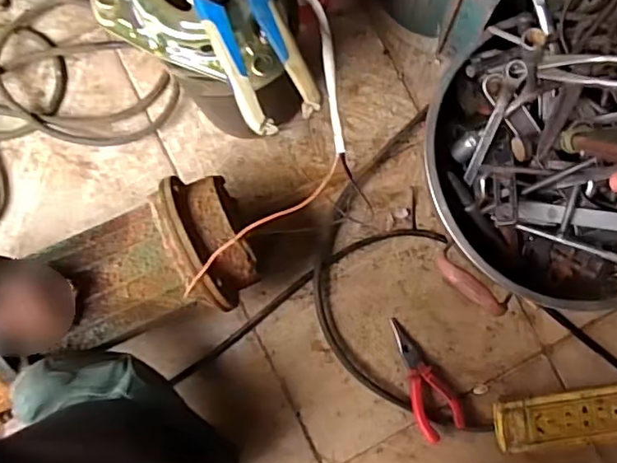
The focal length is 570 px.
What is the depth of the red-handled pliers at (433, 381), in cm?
67.7
